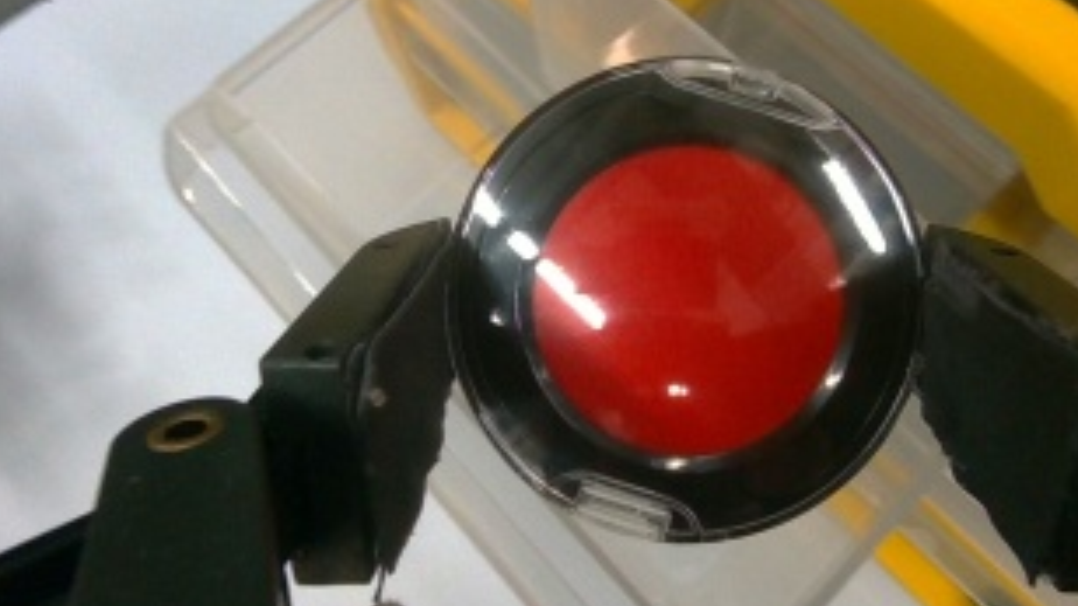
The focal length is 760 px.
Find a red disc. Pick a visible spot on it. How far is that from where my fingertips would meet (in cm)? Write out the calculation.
Where the fingertips would meet: pixel (667, 295), depth ≈ 11.2 cm
Red disc: pixel (687, 313), depth ≈ 8.4 cm
Forward = object depth − fingertip depth = 8.4 − 11.2 = -2.8 cm
Right of the fingertips ≈ 0.0 cm
Down from the fingertips ≈ 0.0 cm
Total distance = √(forward² + right² + down²) = √((-2.8)² + 0.0² + 0.0²) = 2.8 cm
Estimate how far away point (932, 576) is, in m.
0.343
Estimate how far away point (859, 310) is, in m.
0.085
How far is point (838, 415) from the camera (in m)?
0.084
